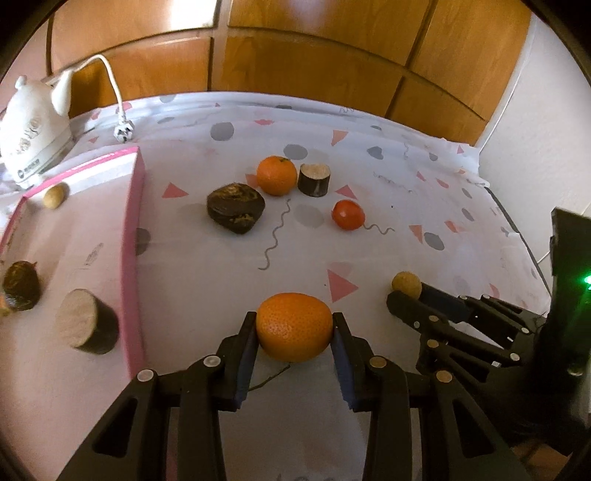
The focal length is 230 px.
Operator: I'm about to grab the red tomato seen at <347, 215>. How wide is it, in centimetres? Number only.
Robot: 3.0
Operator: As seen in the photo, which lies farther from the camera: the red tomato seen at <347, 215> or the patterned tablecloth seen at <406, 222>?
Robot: patterned tablecloth
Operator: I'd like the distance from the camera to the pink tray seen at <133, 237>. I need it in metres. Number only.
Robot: 0.136
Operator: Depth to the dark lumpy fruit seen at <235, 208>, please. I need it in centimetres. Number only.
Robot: 16.3
